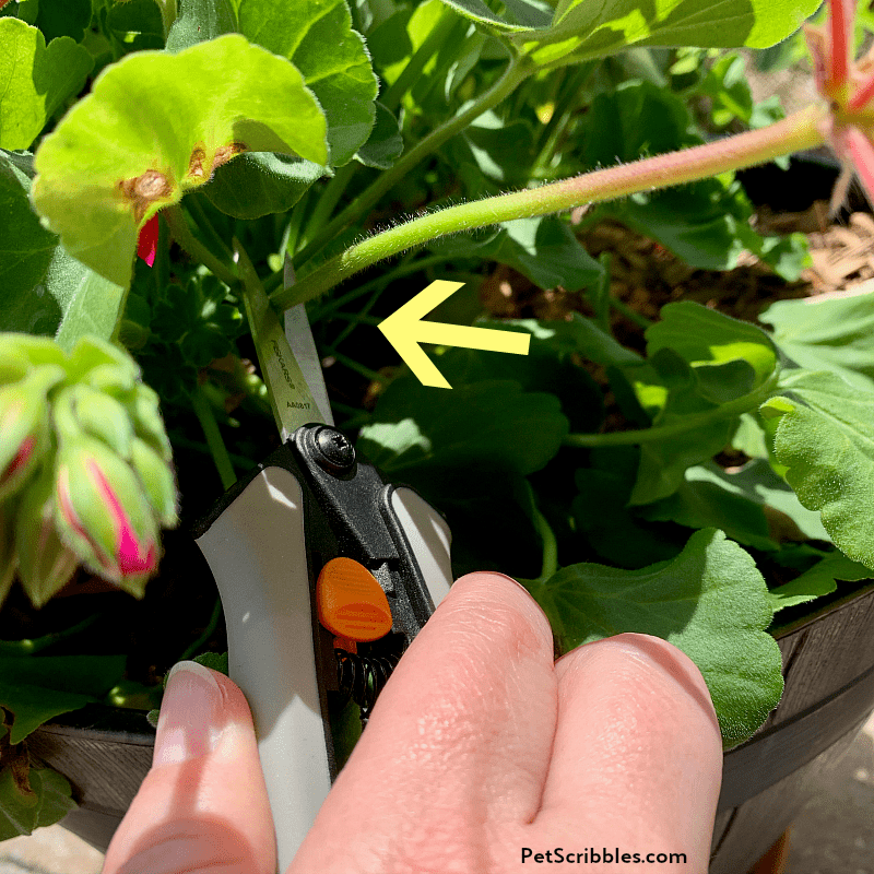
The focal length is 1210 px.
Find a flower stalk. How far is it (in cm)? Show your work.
Pixel: (568, 198)
Edge pixels: (271, 298), (826, 115)
Size in the image = √((826 − 271)² + (298 − 115)²) = 584 px
Real size ≈ 11.3 cm
Depth = focal length × real size ÷ size in the image = 1210 × 11.3 ÷ 584 = 23.4 cm
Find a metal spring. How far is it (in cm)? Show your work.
Pixel: (364, 677)
Edge pixels: (362, 725), (364, 656)
Size in the image = √((364 − 362)² + (725 − 656)²) = 69 px
Real size ≈ 1.4 cm
Depth = focal length × real size ÷ size in the image = 1210 × 1.4 ÷ 69 = 24.6 cm
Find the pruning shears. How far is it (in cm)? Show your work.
Pixel: (313, 570)
Edge pixels: (286, 260), (291, 859)
Size in the image = √((291 − 286)² + (859 − 260)²) = 599 px
Real size ≈ 12.1 cm
Depth = focal length × real size ÷ size in the image = 1210 × 12.1 ÷ 599 = 24.4 cm
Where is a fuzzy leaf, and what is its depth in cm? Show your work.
Pixel: (164, 141)
Edge pixels: (39, 211), (293, 67)
Size in the image = √((293 − 39)² + (211 − 67)²) = 292 px
Real size ≈ 5.0 cm
Depth = focal length × real size ÷ size in the image = 1210 × 5.0 ÷ 292 = 20.7 cm
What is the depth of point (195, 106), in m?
0.210
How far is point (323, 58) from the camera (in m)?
0.246
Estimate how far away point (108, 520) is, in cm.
17.3
